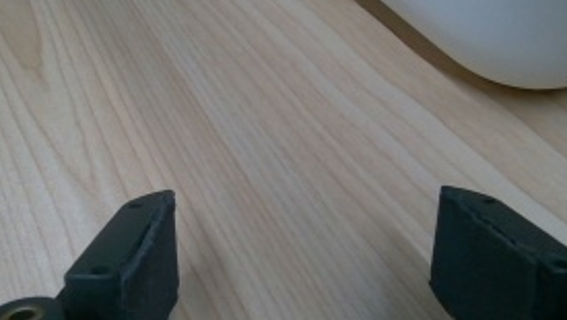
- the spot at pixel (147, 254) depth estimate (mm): 70
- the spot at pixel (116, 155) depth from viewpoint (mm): 125
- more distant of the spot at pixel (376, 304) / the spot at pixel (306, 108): spot at pixel (306, 108)
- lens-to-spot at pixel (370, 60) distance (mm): 147
